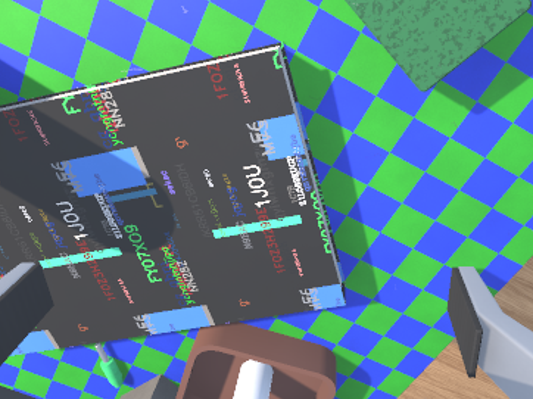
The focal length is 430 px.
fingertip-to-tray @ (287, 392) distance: 27.0 centimeters
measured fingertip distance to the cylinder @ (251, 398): 22.6 centimeters
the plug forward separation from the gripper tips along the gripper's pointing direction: 14.2 centimeters
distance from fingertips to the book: 16.0 centimeters
